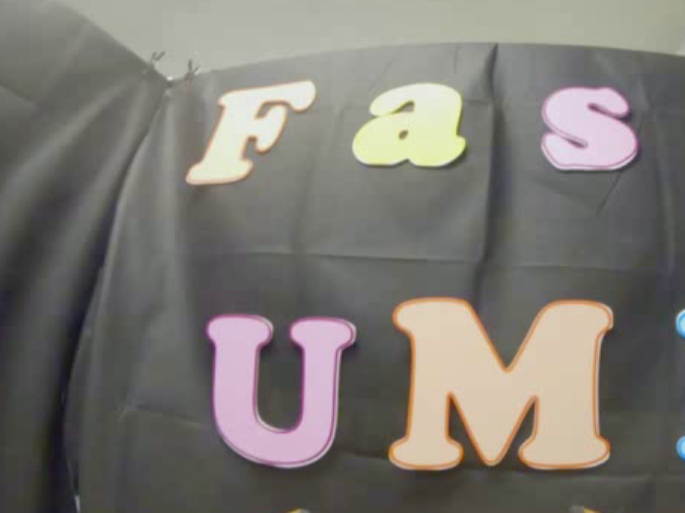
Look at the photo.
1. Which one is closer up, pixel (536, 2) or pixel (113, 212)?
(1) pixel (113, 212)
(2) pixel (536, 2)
1
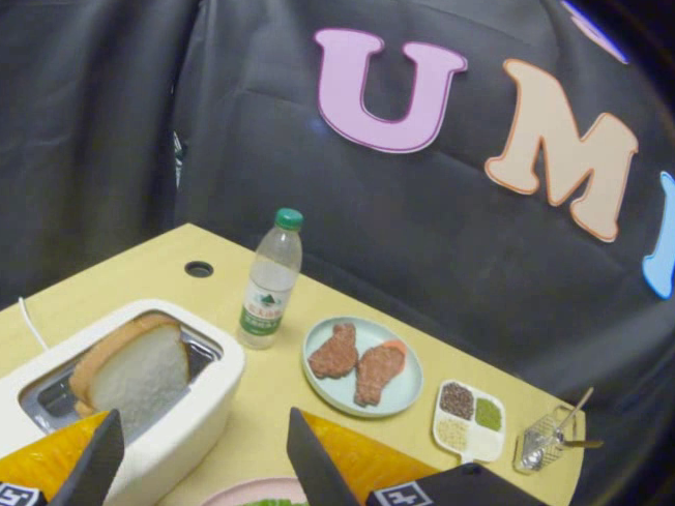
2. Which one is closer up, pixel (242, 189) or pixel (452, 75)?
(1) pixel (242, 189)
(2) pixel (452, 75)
2
